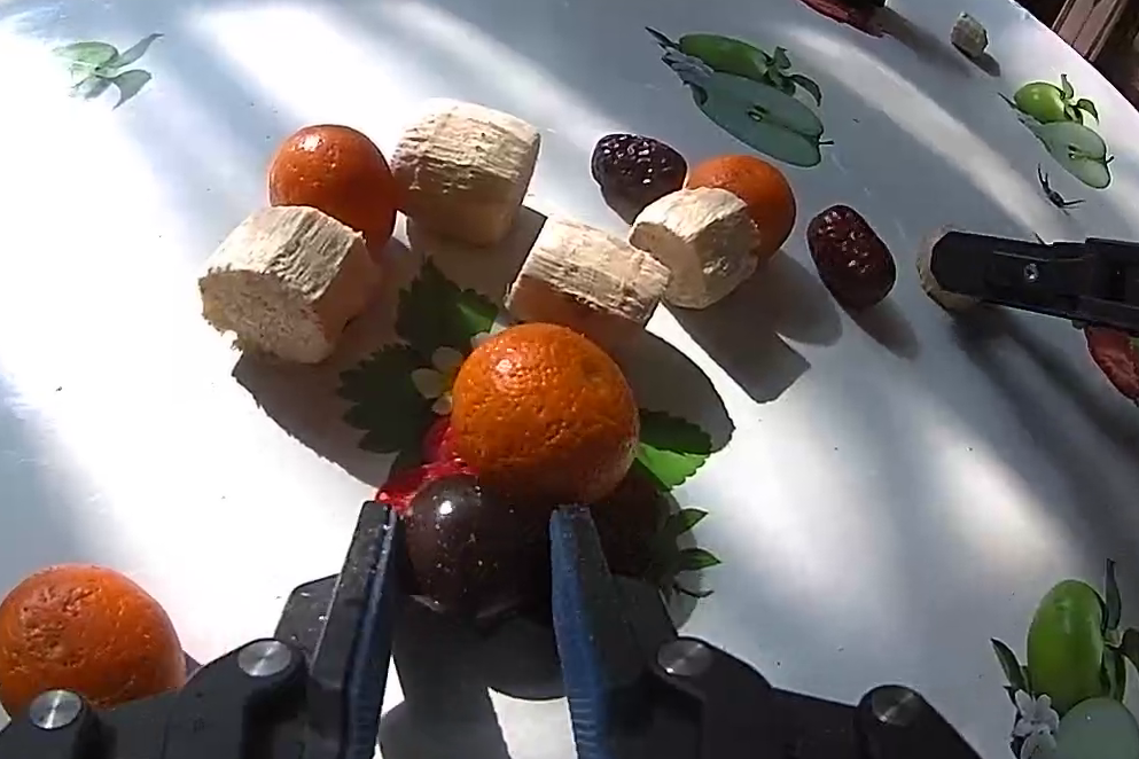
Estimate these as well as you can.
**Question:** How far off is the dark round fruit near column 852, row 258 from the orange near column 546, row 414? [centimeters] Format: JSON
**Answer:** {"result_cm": 11.8}

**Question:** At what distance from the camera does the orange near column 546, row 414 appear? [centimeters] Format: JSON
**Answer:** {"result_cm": 11.9}

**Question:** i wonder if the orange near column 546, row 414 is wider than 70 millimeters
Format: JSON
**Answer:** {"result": false}

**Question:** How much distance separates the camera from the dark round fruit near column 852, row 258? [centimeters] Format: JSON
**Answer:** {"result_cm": 17.9}

